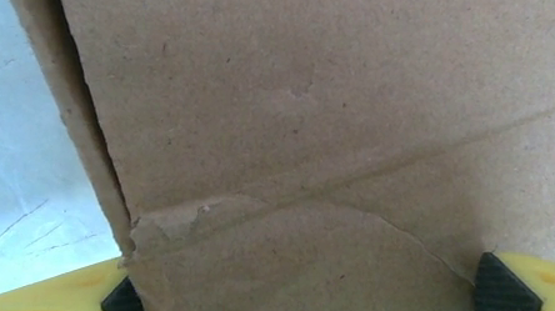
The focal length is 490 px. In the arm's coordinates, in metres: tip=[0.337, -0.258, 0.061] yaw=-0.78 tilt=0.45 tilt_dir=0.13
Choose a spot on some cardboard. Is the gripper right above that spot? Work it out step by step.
Cardboard: pixel (395, 35)
Where the gripper would land: (319, 279)
Offset right in the picture ≈ 0.009 m
Offset up in the picture ≈ 0.046 m
Picture right, in the arm's axes = (cos(yaw), sin(yaw)) = (cos(-0.78), sin(-0.78)) = (0.711, -0.703)
Picture up, in the arm's axes = (-sin(yaw), cos(yaw)) = (0.703, 0.711)
Move = offset right × picture right + offset up × picture up = 0.009 × (0.711, -0.703) + 0.046 × (0.703, 0.711) = (0.039, 0.026) m
Target = tip + move = (0.337, -0.258) + (0.039, 0.026) = (0.376, -0.232) m
Length of the move = √(0.039² + 0.026²) = 0.047 m
Lined up (within 0.02 m)? 0.047 ≥ 0.02, so no
